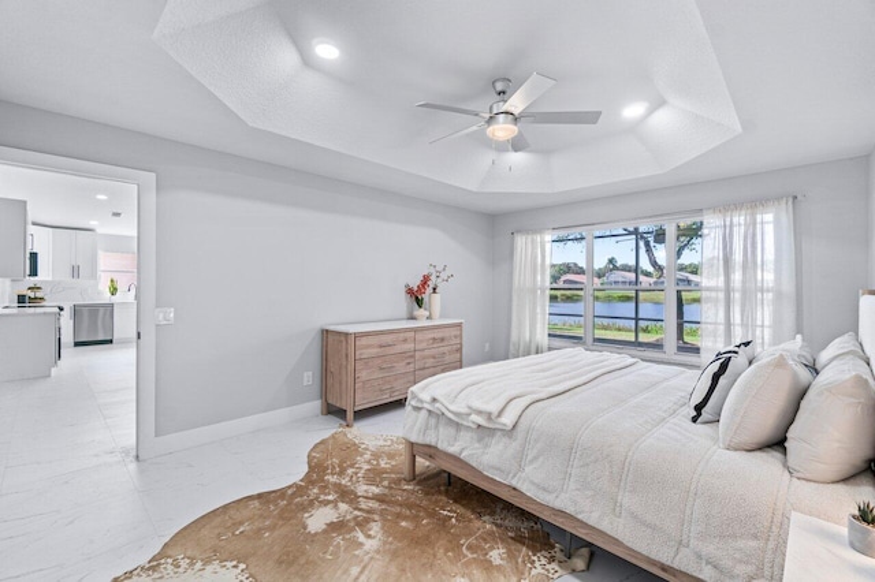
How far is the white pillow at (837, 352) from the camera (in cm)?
209.5
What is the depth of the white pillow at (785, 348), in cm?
215.8
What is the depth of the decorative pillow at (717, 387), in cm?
190.4
